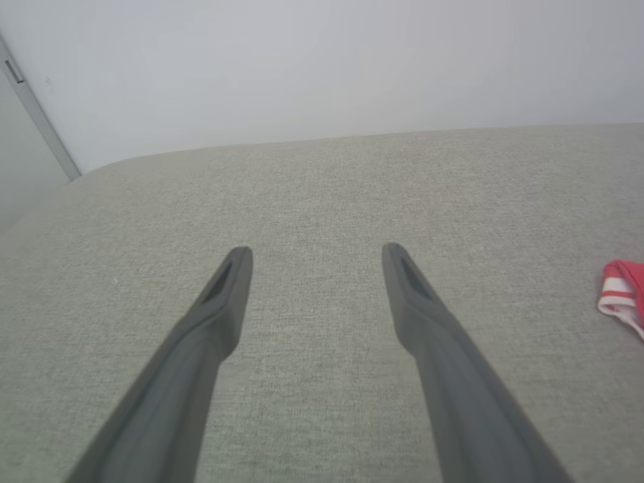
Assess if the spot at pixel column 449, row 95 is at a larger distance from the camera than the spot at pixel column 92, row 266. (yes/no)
Yes.
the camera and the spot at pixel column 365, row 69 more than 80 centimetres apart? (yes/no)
No.
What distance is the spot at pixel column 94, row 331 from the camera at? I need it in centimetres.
20.4 centimetres.
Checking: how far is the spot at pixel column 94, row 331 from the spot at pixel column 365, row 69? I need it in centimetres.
49.9 centimetres.
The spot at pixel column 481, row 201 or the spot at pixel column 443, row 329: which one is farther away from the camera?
The spot at pixel column 481, row 201.
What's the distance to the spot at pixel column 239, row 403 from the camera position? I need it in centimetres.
16.2 centimetres.
